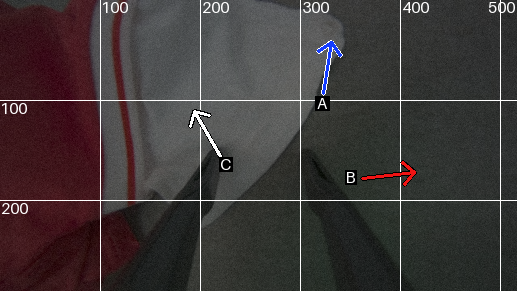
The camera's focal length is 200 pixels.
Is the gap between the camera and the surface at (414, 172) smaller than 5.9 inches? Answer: Yes
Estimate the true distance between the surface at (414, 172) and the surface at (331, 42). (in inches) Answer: Roughly 2.8 inches
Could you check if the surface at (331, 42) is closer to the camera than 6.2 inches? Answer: Yes
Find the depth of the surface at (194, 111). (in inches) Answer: Roughly 4.2 inches
